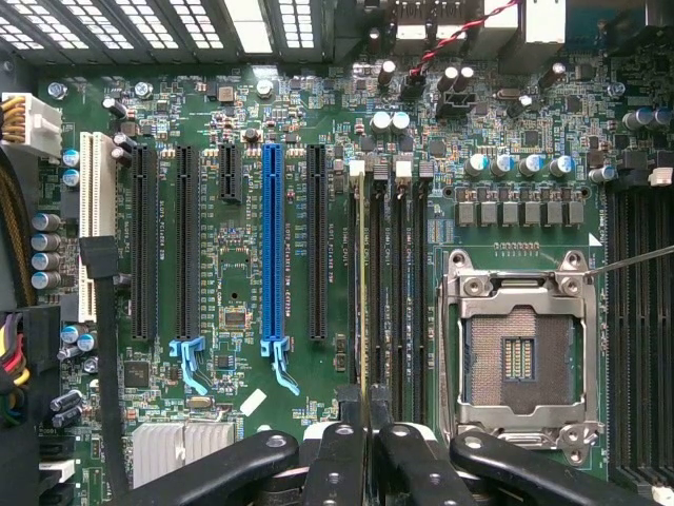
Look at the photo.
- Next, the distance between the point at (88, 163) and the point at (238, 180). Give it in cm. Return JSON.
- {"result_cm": 6.6}
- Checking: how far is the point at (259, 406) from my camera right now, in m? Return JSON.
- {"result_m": 0.197}
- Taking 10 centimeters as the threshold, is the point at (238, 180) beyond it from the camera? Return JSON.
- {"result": true}
